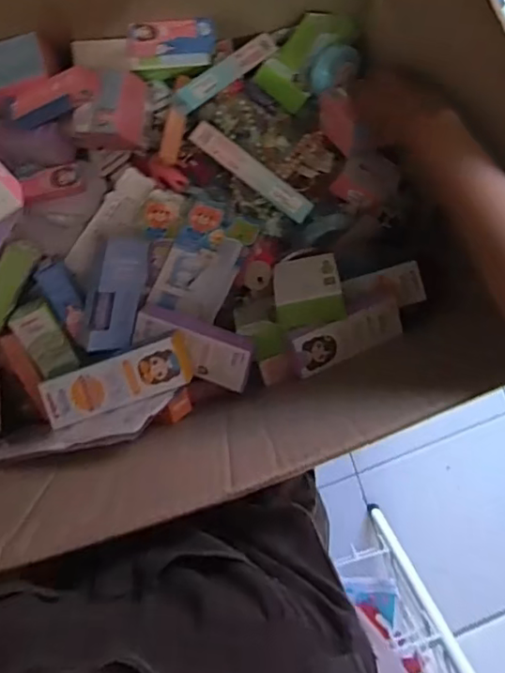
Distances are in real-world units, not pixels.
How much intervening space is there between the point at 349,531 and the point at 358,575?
7.7cm

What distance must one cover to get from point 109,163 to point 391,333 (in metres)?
0.32

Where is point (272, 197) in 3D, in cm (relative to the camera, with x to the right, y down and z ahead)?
(1.9, -13.7, 51.3)

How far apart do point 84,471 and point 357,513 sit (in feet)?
3.25

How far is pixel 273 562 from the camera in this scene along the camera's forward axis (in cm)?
34.2

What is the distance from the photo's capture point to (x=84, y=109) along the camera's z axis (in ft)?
1.49

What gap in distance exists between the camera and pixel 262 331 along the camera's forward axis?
0.54m

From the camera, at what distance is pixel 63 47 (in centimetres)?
45.3

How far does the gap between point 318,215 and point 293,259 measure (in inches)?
2.19

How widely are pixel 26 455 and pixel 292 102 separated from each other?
1.340 ft

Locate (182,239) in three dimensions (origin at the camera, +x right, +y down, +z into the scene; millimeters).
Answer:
(-66, -97, 516)

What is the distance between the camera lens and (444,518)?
1.35 m

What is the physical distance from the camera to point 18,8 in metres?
0.40

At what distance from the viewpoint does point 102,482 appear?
429 mm

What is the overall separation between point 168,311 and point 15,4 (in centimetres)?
30.5

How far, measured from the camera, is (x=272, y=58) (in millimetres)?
518

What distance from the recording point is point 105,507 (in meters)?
0.39

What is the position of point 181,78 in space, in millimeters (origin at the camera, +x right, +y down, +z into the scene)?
(-71, -257, 498)
